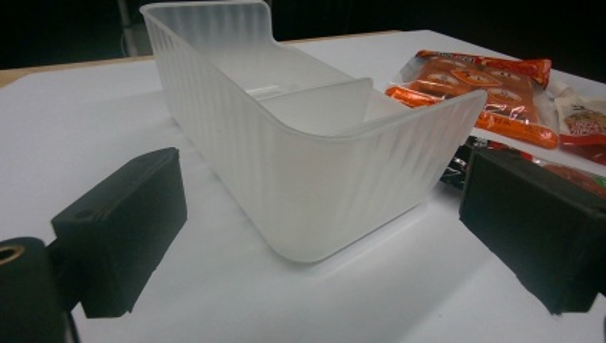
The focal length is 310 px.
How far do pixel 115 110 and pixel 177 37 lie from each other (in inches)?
5.83

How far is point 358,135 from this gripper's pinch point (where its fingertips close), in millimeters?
18

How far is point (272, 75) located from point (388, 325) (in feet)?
0.884

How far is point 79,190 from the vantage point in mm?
205

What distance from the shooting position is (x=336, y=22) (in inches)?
101.04

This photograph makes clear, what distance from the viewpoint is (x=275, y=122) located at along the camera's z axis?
0.118 m

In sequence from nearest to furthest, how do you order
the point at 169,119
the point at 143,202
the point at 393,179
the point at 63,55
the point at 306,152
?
the point at 143,202
the point at 306,152
the point at 393,179
the point at 169,119
the point at 63,55

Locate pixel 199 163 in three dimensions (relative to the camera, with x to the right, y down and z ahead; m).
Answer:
(-0.080, -0.006, 0.239)

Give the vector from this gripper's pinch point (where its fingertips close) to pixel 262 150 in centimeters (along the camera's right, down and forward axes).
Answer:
(-2.3, -0.5, 3.0)

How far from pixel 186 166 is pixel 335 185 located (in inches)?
5.82

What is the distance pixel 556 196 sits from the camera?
0.067m

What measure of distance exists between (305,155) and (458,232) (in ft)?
0.476

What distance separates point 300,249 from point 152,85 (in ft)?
0.923

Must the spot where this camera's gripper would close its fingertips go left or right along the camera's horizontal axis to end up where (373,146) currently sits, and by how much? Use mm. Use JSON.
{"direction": "right", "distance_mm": 23}

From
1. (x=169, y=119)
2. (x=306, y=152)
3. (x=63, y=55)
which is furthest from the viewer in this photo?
(x=63, y=55)

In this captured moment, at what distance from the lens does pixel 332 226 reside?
151mm

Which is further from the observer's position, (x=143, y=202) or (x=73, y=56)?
(x=73, y=56)

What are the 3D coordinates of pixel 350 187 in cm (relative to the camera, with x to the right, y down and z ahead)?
(2.1, 0.7, 13.5)

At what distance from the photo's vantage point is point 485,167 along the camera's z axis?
0.086 meters

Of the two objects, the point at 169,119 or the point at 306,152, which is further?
the point at 169,119

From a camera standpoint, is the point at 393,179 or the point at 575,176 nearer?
the point at 393,179

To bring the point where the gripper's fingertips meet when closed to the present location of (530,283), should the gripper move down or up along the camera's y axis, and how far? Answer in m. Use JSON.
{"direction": "down", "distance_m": 0.031}

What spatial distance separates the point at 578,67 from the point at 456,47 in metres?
0.416

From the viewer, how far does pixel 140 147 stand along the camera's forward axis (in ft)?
0.818

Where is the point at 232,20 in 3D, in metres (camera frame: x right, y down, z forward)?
(-0.066, -0.141, 0.289)

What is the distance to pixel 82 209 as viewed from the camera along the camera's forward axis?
0.201ft

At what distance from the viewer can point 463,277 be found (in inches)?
7.03
